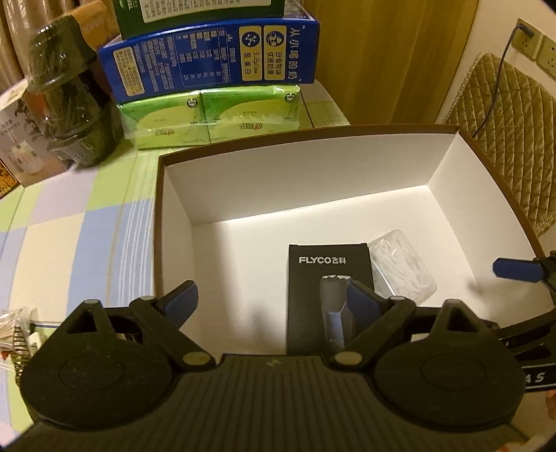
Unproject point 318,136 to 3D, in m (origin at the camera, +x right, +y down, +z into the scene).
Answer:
(0.041, -0.077, 0.224)

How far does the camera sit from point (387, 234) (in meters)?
0.26

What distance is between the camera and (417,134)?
0.796ft

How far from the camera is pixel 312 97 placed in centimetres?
45.6

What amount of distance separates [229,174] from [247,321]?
143mm

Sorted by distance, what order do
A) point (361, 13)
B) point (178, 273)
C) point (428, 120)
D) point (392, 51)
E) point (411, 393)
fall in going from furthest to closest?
point (428, 120), point (392, 51), point (361, 13), point (178, 273), point (411, 393)

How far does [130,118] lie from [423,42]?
2.174 feet

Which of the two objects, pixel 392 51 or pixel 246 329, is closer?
pixel 246 329

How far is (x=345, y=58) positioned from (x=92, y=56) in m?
0.49

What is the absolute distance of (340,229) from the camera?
297 millimetres

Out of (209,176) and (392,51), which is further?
(392,51)

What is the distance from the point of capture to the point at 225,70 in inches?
10.99

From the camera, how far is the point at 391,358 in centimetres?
5.6

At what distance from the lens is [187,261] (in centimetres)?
23.6

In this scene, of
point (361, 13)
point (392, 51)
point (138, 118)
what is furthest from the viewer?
point (392, 51)

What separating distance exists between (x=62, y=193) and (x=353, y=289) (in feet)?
1.49

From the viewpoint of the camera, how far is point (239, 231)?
0.29m

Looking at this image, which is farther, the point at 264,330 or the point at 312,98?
the point at 312,98

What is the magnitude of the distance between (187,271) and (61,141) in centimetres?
30.1

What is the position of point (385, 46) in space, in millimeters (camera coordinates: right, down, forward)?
(260, -402, 455)

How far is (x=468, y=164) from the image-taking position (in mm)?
243

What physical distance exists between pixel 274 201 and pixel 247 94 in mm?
144

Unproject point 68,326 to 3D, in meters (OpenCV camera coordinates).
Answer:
(-0.070, 0.036, 0.063)
